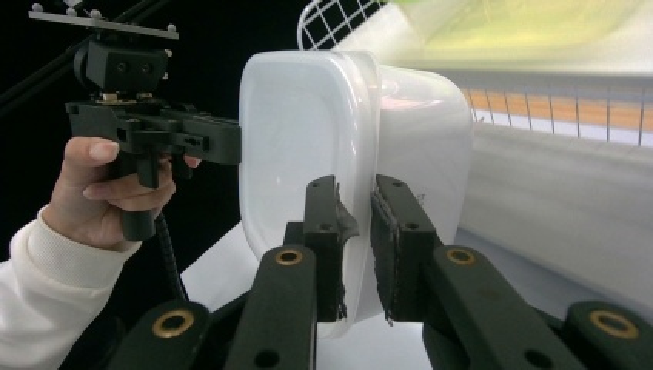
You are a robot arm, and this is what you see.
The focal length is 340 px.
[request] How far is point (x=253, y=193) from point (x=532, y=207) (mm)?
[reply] 281
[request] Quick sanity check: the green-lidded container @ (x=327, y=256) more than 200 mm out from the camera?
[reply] not in this picture
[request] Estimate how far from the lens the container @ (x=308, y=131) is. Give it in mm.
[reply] 146
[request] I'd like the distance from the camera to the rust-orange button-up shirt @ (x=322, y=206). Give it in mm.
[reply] can't see any rust-orange button-up shirt
